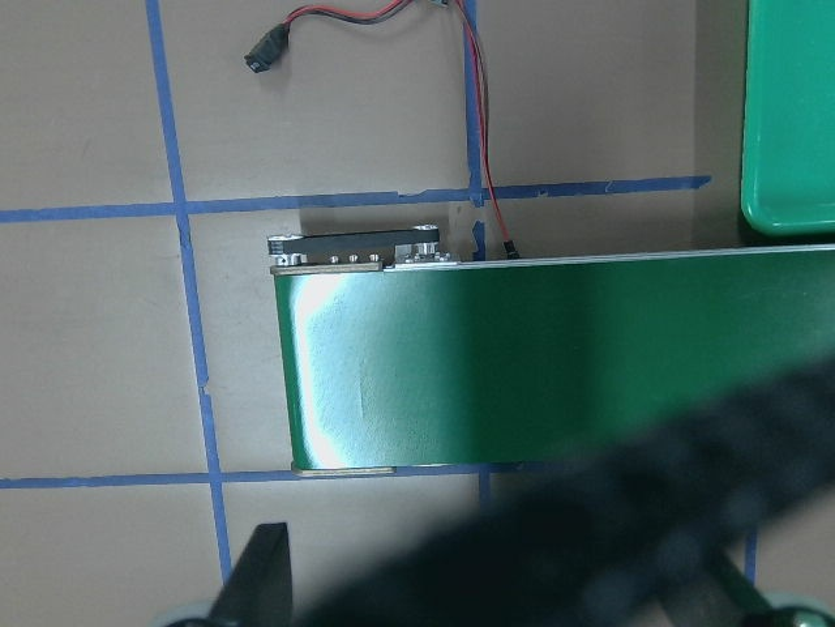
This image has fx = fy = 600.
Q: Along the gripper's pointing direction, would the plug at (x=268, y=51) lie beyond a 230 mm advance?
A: yes
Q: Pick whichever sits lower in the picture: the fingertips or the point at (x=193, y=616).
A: the point at (x=193, y=616)
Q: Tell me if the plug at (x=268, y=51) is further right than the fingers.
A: no
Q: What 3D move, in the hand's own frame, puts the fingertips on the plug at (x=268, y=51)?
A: left: 128 mm; up: 218 mm; forward: 312 mm
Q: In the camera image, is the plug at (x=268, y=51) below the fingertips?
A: no
